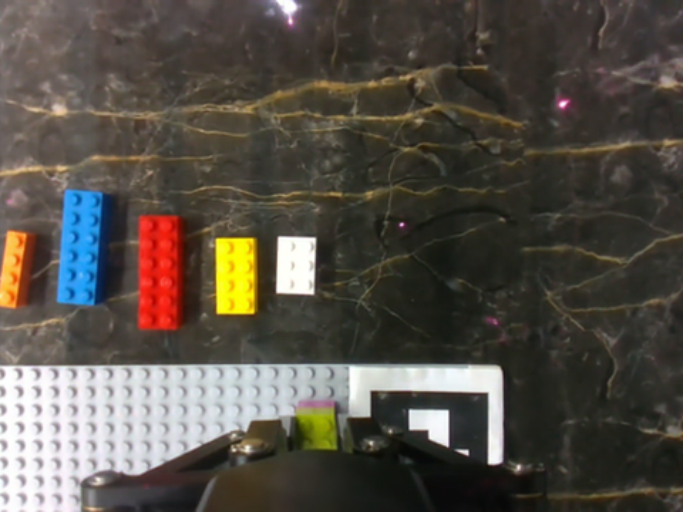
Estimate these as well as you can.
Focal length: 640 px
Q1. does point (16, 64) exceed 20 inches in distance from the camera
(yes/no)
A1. no

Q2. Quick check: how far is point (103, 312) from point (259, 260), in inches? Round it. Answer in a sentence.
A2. It comes to 3 inches.

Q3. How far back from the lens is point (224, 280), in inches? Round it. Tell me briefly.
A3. Somewhere near 11 inches.

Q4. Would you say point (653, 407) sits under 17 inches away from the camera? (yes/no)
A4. yes

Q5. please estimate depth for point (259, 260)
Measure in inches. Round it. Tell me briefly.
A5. About 11 inches from the camera.

